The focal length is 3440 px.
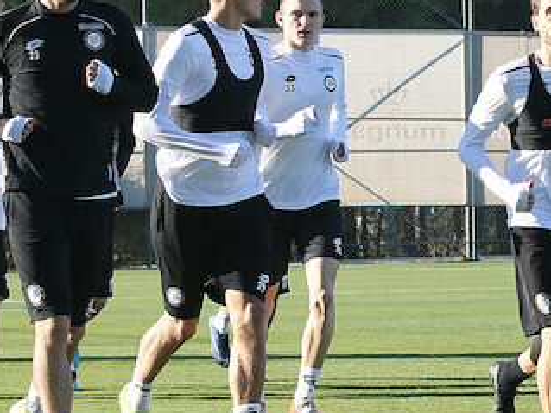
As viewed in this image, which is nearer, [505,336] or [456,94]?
[505,336]

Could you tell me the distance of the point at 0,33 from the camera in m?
13.8

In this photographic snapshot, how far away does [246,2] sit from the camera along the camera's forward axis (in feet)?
48.8

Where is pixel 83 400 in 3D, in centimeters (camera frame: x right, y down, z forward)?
(-113, 114, 2027)

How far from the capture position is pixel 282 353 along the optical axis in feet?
87.1

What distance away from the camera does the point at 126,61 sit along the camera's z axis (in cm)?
1393

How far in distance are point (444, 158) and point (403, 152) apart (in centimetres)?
96

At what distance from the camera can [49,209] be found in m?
13.5

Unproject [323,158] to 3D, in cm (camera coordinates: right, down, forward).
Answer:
(27, -27, 1923)

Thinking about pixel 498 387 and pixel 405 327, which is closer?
pixel 498 387

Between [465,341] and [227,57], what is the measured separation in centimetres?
1373

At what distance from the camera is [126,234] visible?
63857 millimetres

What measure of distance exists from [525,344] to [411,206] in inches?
1412

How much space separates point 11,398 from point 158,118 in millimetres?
6620

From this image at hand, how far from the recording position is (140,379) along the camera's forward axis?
15.2m

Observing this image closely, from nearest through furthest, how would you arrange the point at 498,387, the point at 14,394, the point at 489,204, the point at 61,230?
the point at 61,230 → the point at 498,387 → the point at 14,394 → the point at 489,204

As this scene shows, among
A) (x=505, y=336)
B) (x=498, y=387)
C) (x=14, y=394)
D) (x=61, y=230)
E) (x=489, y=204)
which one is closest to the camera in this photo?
(x=61, y=230)

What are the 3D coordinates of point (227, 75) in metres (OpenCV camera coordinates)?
(-0.21, -0.56, 14.67)

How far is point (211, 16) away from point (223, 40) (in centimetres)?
21

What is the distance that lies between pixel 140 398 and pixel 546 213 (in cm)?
195

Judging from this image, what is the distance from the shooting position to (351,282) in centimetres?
4865

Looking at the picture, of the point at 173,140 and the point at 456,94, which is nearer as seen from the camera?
the point at 173,140

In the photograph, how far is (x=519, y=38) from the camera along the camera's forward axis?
64.2m
